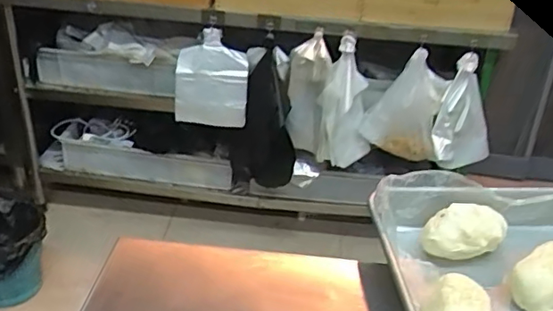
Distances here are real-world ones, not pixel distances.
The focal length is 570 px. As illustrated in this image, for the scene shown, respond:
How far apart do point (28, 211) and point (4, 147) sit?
414mm

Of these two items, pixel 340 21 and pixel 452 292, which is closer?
pixel 452 292

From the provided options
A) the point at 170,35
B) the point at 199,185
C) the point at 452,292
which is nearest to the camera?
the point at 452,292

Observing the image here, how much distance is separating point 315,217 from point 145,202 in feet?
1.98

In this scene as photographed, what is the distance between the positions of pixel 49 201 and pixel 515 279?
191.2 cm

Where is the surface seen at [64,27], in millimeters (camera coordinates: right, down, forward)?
(-691, -418, 1856)

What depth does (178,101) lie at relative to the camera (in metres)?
1.71

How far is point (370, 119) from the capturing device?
1.64 meters

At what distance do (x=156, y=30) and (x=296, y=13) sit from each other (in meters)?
0.46

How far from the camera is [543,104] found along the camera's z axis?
1.86 meters

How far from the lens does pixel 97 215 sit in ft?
6.94

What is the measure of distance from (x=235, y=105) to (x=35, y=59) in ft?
2.28

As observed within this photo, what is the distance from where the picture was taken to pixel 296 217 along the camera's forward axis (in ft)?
6.52

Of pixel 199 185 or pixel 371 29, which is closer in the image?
pixel 371 29

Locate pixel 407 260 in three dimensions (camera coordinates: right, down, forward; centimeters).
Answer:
(13.1, 10.5, 56.8)

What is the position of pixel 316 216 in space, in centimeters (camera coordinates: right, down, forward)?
(13.9, 21.3, 198.6)

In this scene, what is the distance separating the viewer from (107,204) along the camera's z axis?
81.22 inches

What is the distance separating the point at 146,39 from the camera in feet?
5.76

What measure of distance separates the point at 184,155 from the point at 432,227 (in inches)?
54.59

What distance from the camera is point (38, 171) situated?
2.04 meters

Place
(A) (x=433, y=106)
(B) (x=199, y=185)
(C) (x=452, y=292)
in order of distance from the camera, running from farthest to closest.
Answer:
(B) (x=199, y=185), (A) (x=433, y=106), (C) (x=452, y=292)

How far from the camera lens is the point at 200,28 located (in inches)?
64.20

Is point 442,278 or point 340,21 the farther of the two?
point 340,21
